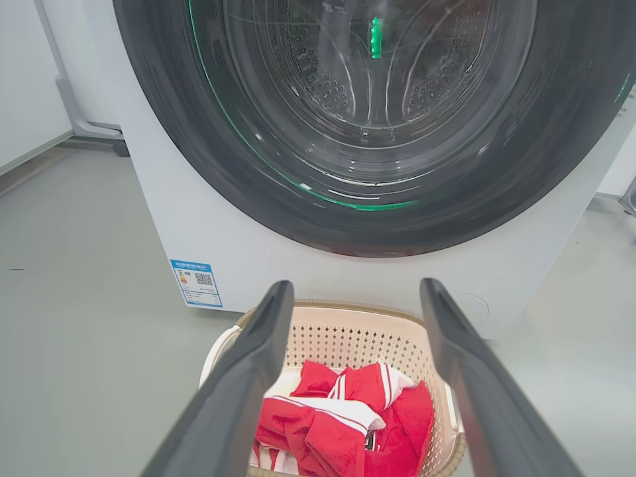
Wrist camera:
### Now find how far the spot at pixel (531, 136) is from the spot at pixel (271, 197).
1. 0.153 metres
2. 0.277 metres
2. 0.277 metres

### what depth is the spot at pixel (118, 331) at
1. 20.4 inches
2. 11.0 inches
1. 20.4 inches

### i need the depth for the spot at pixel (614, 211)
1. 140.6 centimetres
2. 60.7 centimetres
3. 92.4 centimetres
3. 92.4 centimetres

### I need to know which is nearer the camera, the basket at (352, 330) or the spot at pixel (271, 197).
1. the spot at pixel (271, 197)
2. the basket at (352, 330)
1. the spot at pixel (271, 197)

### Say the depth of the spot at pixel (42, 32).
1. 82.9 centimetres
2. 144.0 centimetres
1. 82.9 centimetres

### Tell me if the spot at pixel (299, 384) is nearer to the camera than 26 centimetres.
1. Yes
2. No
2. No

